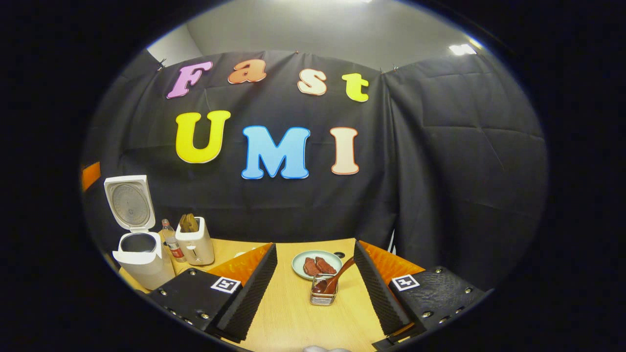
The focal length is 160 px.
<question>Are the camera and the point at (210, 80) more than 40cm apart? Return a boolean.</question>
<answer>True</answer>
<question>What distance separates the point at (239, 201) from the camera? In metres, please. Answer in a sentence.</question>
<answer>The range from the camera to the point at (239, 201) is 0.723m.</answer>
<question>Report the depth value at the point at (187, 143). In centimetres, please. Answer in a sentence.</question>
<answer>Looking through the camera, the point at (187, 143) is about 58.9cm away.</answer>
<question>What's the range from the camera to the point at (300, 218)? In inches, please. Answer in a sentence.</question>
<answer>From the lens, the point at (300, 218) is about 32.2in away.</answer>
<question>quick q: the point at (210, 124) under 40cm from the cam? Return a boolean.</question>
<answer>False</answer>
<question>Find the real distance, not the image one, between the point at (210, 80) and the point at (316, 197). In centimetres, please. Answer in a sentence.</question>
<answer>The estimated distance from the point at (316, 197) to the point at (210, 80) is 101.5cm.</answer>
